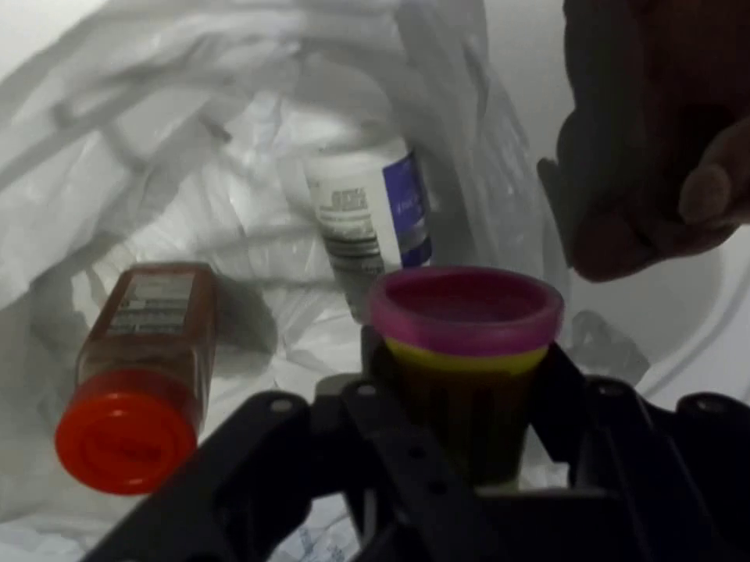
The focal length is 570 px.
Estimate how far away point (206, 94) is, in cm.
18.7
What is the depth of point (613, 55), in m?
0.258
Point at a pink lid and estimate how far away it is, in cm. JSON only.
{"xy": [458, 311], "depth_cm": 15.9}
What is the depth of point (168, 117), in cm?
18.7
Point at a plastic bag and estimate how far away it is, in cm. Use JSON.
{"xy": [110, 166], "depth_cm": 19.4}
